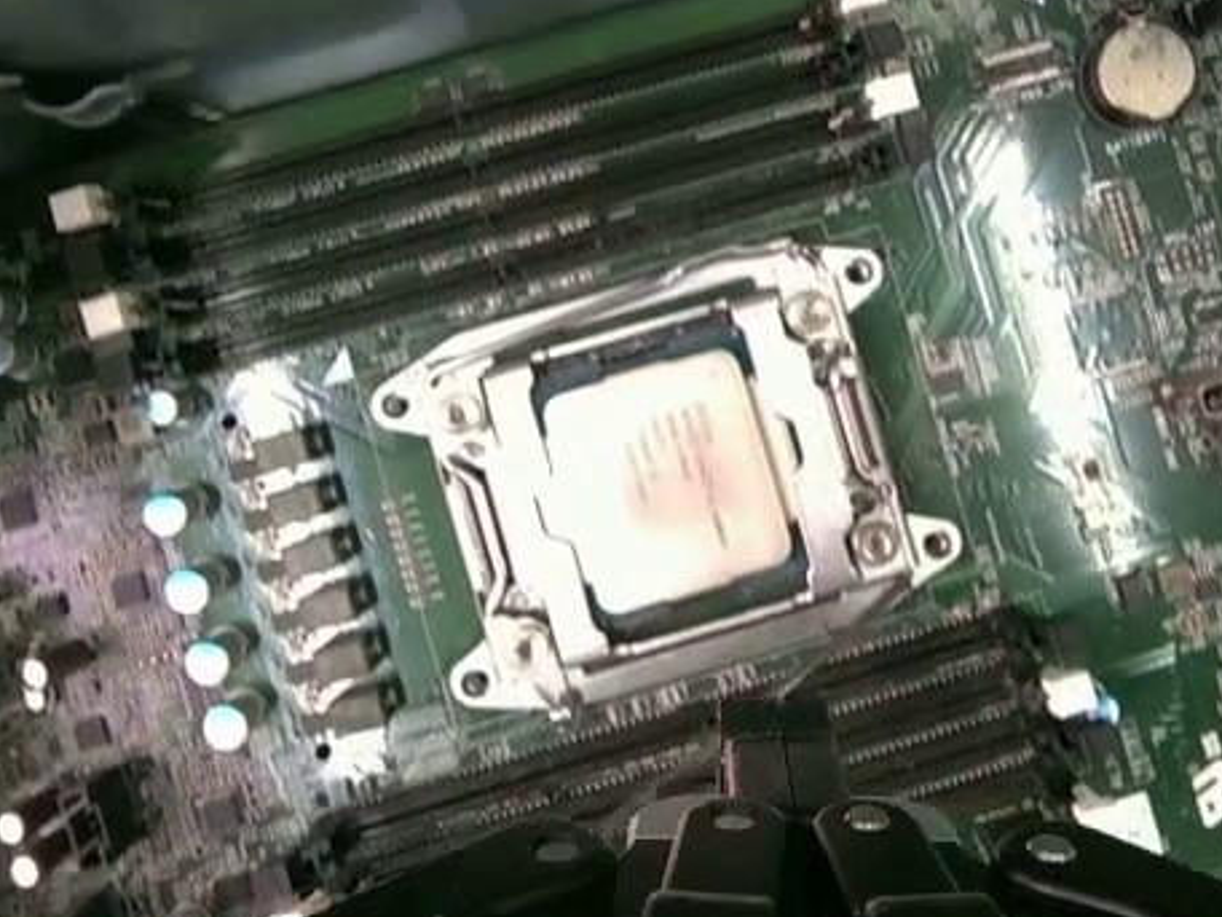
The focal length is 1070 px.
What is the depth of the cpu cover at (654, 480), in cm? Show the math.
Real size ~ 8.3 cm
Edges: (458, 538), (874, 416)
Size in the image = sqrt((874 - 458)**2 + (538 - 416)**2) = 434 px
Depth = focal length * real size / size in the image = 1070 * 8.3 / 434 = 20.5 cm
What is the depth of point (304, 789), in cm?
20.3
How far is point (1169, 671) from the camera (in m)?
0.21
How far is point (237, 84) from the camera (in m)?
0.20
